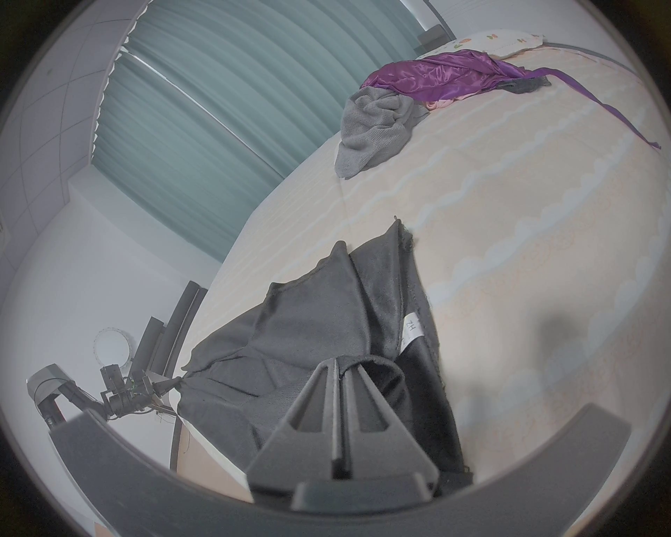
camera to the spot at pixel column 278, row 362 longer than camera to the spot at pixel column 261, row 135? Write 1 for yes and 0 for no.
0
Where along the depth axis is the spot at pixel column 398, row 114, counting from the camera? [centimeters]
approx. 26.5 cm
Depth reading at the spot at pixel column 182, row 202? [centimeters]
approx. 173.6 cm
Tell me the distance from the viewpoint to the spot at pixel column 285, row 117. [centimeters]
approx. 118.0 cm
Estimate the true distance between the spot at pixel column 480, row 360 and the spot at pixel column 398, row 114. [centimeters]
approx. 38.9 cm
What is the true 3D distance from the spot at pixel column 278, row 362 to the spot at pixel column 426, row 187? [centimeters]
approx. 24.5 cm
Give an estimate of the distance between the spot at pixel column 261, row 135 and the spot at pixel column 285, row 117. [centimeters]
approx. 26.1 cm
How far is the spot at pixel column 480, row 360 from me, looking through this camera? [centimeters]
approx. 7.5 cm
